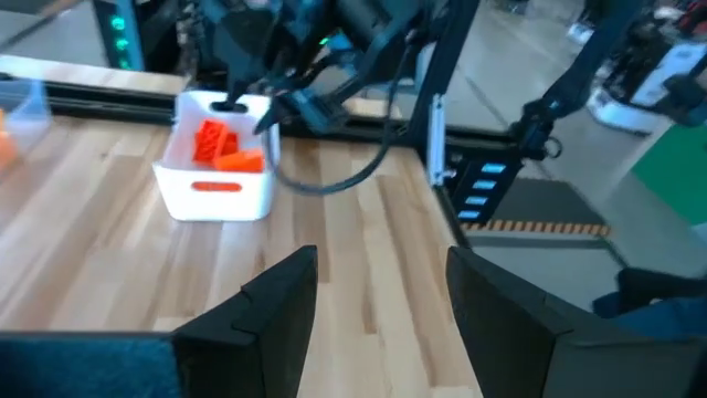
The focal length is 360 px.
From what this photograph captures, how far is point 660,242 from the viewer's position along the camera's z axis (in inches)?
86.24

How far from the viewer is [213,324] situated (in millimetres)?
61

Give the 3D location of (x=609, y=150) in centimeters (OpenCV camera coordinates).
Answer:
(218.9, -44.5, 306.4)

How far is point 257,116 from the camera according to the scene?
562mm

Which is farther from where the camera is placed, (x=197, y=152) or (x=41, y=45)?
(x=41, y=45)

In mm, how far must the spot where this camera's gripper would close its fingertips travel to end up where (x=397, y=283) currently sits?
341

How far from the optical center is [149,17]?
1.611 metres

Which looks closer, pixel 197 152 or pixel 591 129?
pixel 197 152

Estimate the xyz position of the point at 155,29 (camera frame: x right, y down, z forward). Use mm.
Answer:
(-956, -823, 1685)

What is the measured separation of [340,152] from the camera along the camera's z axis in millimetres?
633

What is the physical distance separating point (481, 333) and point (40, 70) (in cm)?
85.2

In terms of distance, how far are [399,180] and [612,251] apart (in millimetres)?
2028

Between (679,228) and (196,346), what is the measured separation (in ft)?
10.433

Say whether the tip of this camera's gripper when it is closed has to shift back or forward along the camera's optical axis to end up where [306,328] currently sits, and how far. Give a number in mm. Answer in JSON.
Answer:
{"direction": "back", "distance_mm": 22}

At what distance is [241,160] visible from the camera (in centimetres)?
50.8

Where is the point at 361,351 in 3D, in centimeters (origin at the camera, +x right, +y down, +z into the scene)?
(0.6, 15.3, 36.7)

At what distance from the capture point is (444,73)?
0.593 m

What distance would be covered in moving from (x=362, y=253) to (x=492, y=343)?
1.271ft

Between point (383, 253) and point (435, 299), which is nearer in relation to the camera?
point (435, 299)

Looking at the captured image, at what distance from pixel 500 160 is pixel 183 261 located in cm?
60.6

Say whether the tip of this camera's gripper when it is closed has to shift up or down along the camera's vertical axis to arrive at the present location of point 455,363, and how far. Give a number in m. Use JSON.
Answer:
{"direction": "down", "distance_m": 0.151}

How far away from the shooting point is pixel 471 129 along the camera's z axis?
747 mm

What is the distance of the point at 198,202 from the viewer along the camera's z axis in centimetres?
43.2

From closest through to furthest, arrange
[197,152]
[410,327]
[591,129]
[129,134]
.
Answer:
[410,327]
[197,152]
[129,134]
[591,129]

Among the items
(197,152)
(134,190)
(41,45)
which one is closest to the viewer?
(134,190)

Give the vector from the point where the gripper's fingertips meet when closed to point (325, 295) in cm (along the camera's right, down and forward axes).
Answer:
(-4.5, 8.7, 29.8)

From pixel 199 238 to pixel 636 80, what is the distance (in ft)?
13.711
